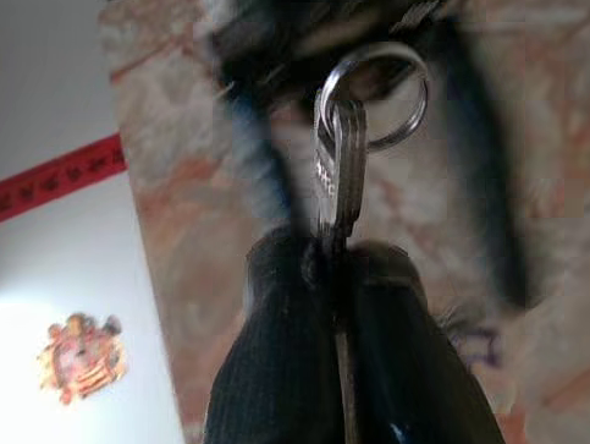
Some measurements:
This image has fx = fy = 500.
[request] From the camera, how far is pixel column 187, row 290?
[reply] 61.3 cm
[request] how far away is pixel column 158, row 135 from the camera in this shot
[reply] 70.7 cm
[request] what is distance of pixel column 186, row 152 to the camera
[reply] 68.3 cm
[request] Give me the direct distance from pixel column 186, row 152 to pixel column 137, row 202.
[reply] 9.5 cm
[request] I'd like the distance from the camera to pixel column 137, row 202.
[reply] 67.8 cm
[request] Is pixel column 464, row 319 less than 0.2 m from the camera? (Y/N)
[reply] N
